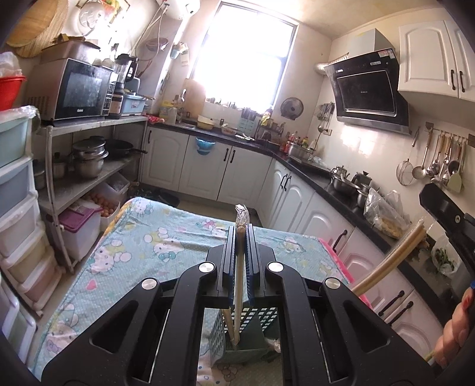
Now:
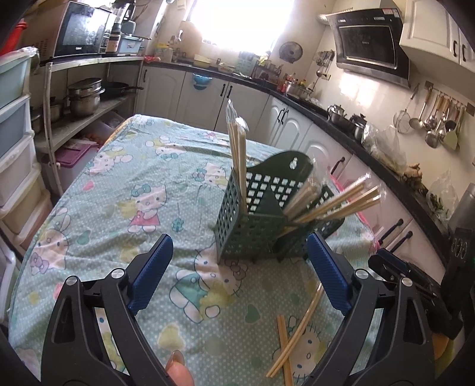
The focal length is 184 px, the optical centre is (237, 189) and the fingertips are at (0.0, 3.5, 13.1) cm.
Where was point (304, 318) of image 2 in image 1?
out of view
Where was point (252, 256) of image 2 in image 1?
[243, 362]
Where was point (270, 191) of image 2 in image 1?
[256, 318]
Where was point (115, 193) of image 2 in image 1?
[117, 298]
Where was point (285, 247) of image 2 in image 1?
[275, 354]
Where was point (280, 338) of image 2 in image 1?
out of view
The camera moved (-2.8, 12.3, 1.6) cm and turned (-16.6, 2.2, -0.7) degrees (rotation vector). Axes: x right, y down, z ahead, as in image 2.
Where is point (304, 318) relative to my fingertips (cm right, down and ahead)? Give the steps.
Same point in image 1: out of view, so can't triangulate
Depth by eye: about 20.5 cm
Right of the camera: about 9.8 cm
Down from the camera: about 18.7 cm
Offset = (right, down, depth) - fingertips = (9.8, 18.7, 20.5) - (0.0, 3.5, 13.1) = (9.8, 15.2, 7.4) cm
Between the fingers? no
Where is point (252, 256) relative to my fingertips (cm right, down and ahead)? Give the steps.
Same point in image 1: (243, 362)
Lens distortion: too large to triangulate
Depth by eye: about 27.2 cm
Right of the camera: about 2.4 cm
Down from the camera: about 10.4 cm
Offset = (right, down, depth) - fingertips = (2.4, 10.4, 27.2) - (0.0, 3.5, 13.1) = (2.4, 6.9, 14.1) cm
Between the fingers? no
